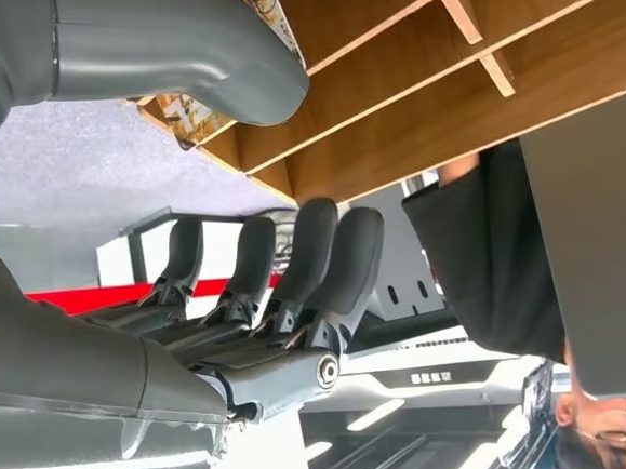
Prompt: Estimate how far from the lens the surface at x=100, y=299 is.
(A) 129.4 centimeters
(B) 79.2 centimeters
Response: B

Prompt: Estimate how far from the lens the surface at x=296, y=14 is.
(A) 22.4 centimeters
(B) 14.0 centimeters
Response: B

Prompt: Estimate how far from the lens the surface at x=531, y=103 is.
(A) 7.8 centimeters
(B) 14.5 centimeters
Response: B

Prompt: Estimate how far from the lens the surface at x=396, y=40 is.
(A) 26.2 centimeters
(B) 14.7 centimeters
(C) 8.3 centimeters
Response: B

